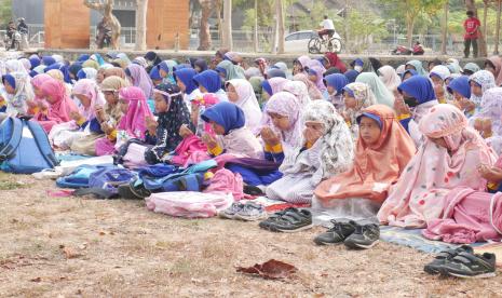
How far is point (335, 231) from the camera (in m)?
5.125
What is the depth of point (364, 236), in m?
5.020
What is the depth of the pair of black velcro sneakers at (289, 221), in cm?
549.6
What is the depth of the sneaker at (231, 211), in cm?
584.0
